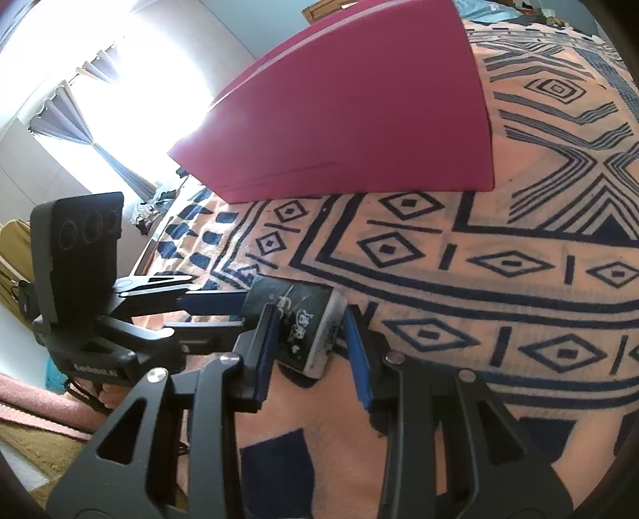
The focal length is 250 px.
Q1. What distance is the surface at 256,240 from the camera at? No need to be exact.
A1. Looks like 8 inches.

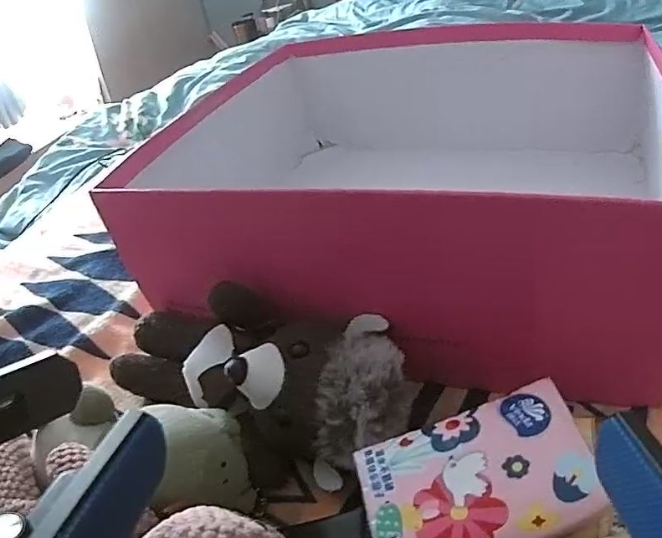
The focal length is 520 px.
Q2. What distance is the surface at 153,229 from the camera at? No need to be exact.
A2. Looks like 10 inches.

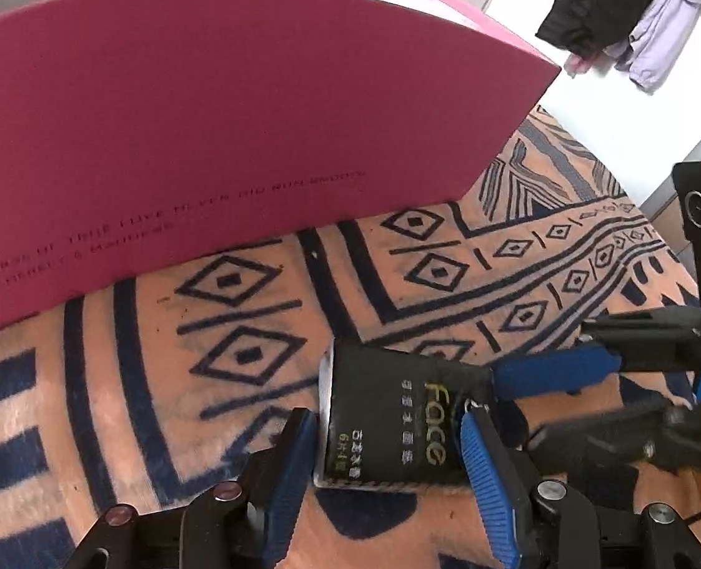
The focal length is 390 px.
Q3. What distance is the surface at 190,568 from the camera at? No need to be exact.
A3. Looks like 2 inches.

